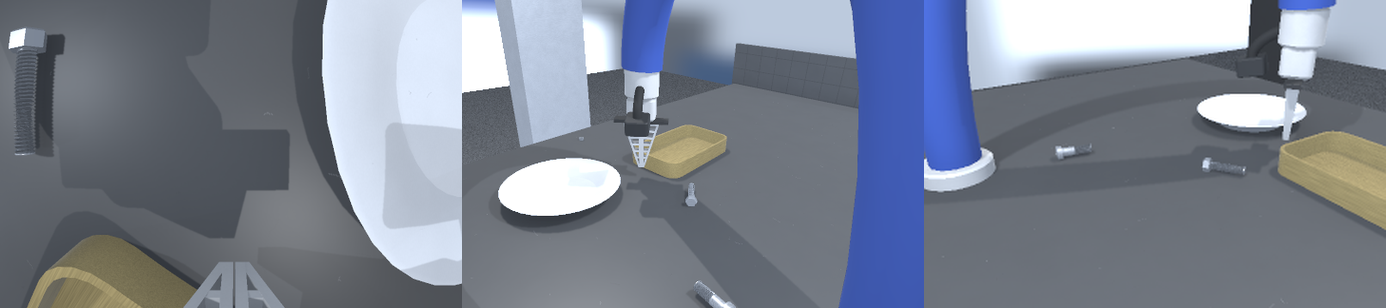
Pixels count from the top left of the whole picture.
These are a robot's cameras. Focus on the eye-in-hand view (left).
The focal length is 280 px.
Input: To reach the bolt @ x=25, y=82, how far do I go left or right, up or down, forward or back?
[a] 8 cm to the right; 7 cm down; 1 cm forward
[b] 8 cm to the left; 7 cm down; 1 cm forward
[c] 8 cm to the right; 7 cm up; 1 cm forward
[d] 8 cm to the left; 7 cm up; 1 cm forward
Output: [d]
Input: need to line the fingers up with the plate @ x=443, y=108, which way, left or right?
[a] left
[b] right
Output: [b]
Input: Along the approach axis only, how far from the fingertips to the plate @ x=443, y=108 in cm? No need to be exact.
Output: 2 cm
